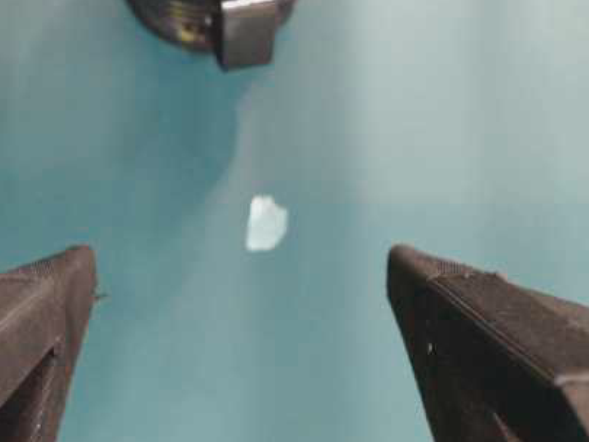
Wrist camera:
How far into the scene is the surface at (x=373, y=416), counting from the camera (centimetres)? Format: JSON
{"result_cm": 27.5}
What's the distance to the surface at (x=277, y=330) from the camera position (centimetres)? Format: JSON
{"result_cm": 28.2}
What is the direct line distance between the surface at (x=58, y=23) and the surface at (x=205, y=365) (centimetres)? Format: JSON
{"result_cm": 12.9}
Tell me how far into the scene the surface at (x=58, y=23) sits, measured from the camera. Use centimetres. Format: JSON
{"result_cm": 31.4}
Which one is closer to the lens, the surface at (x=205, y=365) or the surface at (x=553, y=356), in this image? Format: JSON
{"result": "surface at (x=553, y=356)"}
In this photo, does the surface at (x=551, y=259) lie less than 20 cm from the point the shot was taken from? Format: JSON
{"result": false}
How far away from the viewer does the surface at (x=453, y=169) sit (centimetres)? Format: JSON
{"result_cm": 30.6}
